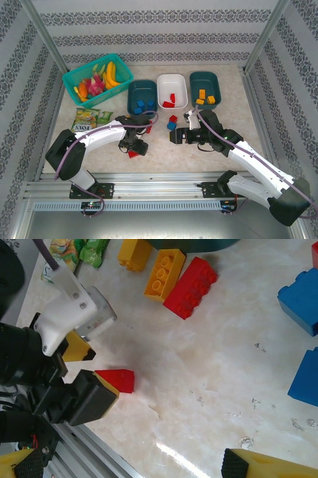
Tell me how much farther the gripper must advance to line up with the blue bricks at (302, 295). I need it in cm. Roughly is fine. Digits only. -> 12
Vertically, in the tool's frame, how far is it from the tool tip's line to the blue bricks at (302, 295) in cm? Roughly is fine. Digits only. Positive means down. -> -5
Is the blue bricks at (302, 295) right of the gripper or left of it? -> right
